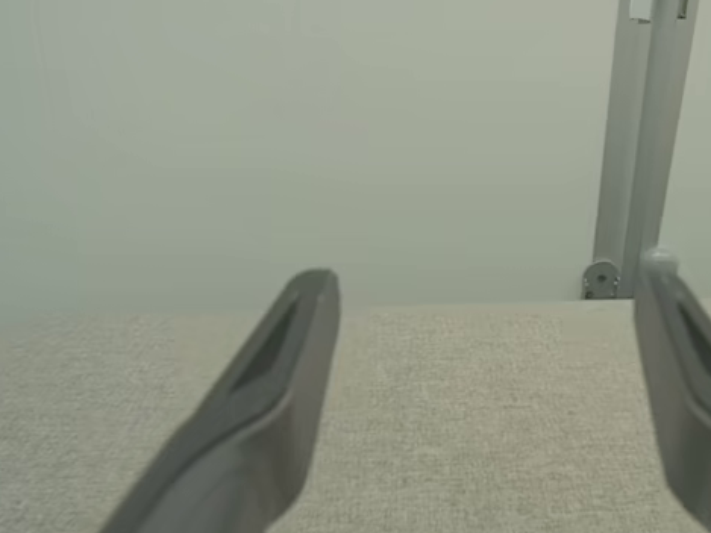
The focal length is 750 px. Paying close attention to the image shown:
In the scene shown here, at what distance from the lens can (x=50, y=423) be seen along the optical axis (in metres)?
0.334

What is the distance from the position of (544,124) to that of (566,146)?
29mm

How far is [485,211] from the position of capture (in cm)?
68.7

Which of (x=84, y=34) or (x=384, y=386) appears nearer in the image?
(x=384, y=386)

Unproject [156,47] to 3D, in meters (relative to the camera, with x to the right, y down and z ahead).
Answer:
(-0.160, -0.183, 0.638)

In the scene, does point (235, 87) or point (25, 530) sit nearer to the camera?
point (25, 530)

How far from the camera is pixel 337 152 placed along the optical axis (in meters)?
0.669

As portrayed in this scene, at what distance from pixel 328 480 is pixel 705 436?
0.223 m

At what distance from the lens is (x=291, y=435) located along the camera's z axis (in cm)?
8.4

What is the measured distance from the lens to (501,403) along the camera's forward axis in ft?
1.039

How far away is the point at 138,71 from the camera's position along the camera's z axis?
64.9 cm

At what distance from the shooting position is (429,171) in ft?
2.202

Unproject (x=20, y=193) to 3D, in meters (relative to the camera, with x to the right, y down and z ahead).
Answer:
(-0.295, -0.068, 0.710)

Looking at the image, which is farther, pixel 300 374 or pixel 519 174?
pixel 519 174

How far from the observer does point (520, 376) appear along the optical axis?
1.103 ft

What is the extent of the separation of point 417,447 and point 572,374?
0.286ft

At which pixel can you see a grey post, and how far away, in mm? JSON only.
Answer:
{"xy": [661, 6], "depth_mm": 597}

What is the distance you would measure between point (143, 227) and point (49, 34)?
0.596 ft
